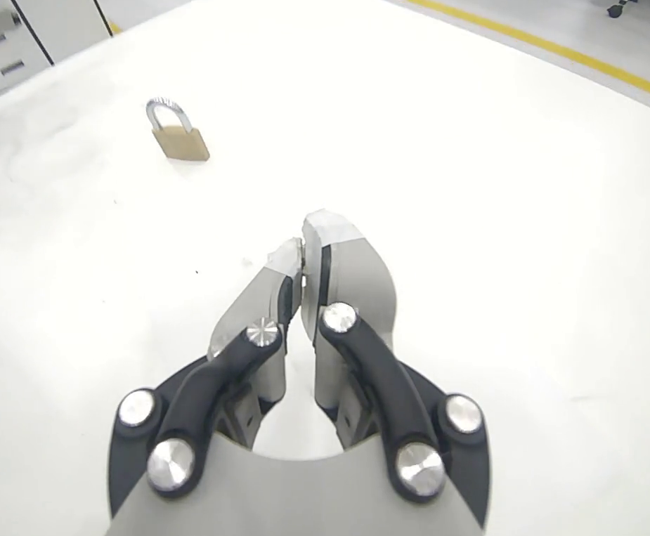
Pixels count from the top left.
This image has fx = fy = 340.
<question>Tell me the distance from the viewpoint to point 309,57. In centimetres, please. Digits only.</question>
<answer>36.5</answer>
<question>Tell me the distance from the viewpoint to point 54,11. In centimetres, please. Digits only.</question>
<answer>141.1</answer>
<question>Tell me the distance from the viewpoint to point 629,248. In centimetres, please. Digits only.</question>
<answer>24.0</answer>
<question>Tell me the distance from the viewpoint to point 10,396. In centimetres, please. Digits only.</question>
<answer>19.3</answer>
<question>Tell me the distance from the viewpoint to point 331,34. In centimetres, please. Digits only.</question>
<answer>38.8</answer>
<question>Tell me the distance from the viewpoint to point 457,8. In centimetres, please. Digits only.</question>
<answer>180.5</answer>
<question>What distance is point 67,91 from the camera at, in centimetres? Digits only.</question>
<answer>35.2</answer>
<question>Point 629,248 to point 10,396, how far, in centimetres? Digits only.</question>
<answer>42.3</answer>
